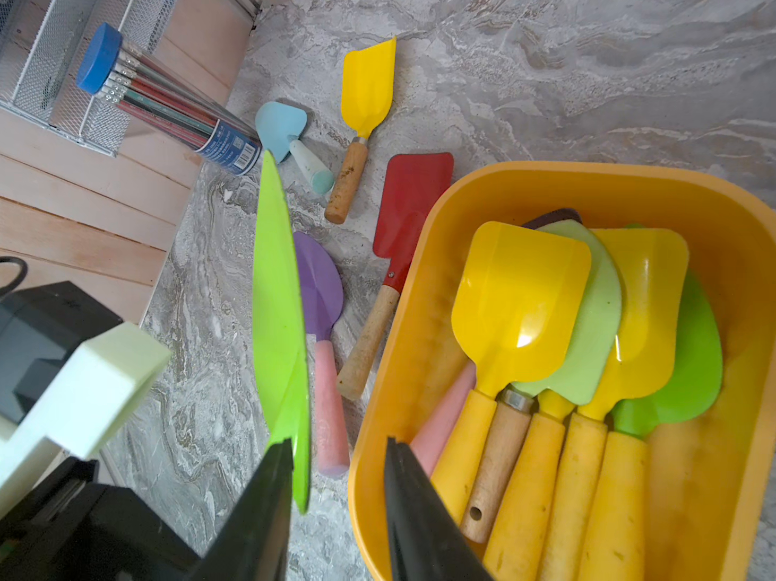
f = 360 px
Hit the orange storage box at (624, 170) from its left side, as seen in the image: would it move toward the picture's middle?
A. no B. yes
A.
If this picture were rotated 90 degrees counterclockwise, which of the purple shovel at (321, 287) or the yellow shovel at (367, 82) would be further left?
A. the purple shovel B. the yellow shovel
B.
